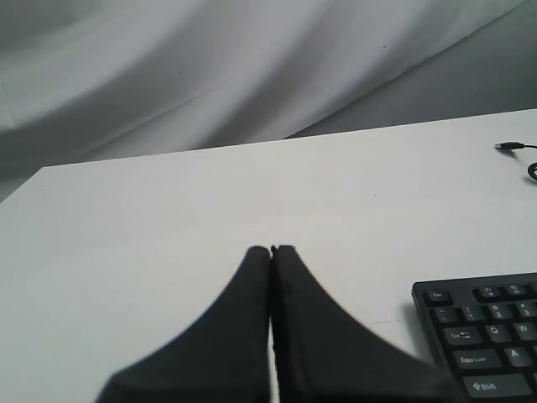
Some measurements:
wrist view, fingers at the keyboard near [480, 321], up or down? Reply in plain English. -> Go down.
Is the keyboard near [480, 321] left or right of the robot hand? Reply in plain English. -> Confirmed: right.
